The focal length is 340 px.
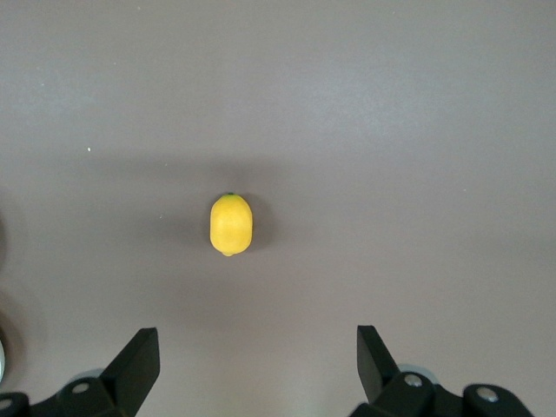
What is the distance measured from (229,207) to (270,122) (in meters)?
0.134

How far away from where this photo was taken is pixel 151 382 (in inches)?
5.44

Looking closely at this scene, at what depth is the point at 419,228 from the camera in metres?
0.505

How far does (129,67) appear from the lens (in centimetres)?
47.1

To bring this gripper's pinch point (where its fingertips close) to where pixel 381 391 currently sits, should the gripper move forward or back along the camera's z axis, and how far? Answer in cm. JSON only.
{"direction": "back", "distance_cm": 5.4}

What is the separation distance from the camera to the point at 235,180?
1.644 ft

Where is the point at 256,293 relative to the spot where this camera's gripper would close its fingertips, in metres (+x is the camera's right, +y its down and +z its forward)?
(-0.027, 0.074, 0.377)

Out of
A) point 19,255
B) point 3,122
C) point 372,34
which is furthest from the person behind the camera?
point 19,255

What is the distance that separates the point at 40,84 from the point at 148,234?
265 millimetres

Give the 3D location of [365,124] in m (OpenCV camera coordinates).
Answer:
(0.120, -0.121, 0.475)

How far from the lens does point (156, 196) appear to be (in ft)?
1.681

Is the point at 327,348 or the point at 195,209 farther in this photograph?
the point at 327,348

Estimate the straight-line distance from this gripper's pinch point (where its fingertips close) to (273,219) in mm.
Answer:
351

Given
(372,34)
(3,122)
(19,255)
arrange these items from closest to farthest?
(372,34) < (3,122) < (19,255)

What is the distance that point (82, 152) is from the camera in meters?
0.502

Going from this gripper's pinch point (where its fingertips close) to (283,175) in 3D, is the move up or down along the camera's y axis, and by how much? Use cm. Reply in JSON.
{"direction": "up", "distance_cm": 11.1}

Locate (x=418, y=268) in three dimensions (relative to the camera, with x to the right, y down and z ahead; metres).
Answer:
(0.214, 0.091, 0.519)

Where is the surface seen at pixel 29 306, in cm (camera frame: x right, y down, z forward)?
(-42.5, 16.4, 56.5)

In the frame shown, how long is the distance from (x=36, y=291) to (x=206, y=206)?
331mm

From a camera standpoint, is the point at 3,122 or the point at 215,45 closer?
the point at 215,45

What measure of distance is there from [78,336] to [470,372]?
0.668 meters

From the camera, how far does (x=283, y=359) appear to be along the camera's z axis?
56.6cm

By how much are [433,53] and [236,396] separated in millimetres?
625

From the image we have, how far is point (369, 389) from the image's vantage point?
0.124 metres

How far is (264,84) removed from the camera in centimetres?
46.9

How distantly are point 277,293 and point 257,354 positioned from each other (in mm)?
118
